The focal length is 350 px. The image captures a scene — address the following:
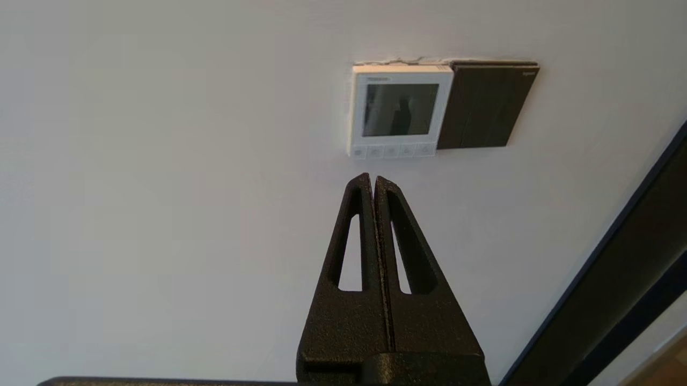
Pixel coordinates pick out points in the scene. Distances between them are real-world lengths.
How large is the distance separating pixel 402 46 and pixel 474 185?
0.609 ft

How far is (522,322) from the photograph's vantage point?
0.626 metres

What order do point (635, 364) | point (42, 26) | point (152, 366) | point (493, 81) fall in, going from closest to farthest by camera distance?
1. point (42, 26)
2. point (493, 81)
3. point (152, 366)
4. point (635, 364)

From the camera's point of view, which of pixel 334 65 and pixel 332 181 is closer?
pixel 334 65

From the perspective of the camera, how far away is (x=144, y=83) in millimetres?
266

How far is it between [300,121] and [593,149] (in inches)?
13.64

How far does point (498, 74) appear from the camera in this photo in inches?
12.10

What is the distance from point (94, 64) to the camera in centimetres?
25.1

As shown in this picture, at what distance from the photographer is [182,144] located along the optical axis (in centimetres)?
30.2

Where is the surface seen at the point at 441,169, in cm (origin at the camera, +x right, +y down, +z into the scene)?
(10.6, -3.2, 37.9)

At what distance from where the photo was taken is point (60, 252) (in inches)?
13.34

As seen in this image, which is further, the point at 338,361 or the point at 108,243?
the point at 108,243

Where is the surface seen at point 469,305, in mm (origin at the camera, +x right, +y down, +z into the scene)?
(200, 168, 553)

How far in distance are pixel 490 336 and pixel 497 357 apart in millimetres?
97

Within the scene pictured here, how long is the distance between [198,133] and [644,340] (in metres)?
1.029

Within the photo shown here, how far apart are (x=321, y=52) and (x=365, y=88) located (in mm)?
46

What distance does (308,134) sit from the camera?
0.323m

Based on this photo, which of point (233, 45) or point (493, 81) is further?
point (493, 81)

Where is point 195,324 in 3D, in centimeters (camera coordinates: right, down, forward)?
(-19.0, 15.9, 44.4)

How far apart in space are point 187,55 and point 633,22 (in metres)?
0.398

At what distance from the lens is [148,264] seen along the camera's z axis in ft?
1.219

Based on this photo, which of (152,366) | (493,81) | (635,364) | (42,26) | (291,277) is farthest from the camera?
(635,364)

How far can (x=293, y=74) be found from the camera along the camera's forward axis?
0.286m
